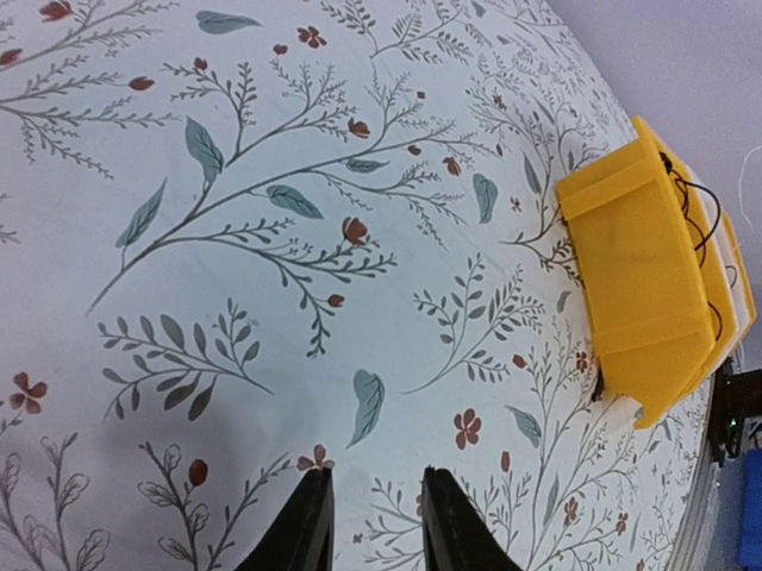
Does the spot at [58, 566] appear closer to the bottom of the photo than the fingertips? Yes
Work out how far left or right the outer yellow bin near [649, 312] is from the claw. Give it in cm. right by 15.3
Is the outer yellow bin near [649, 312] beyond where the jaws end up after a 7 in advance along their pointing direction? No
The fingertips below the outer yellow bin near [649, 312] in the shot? Yes
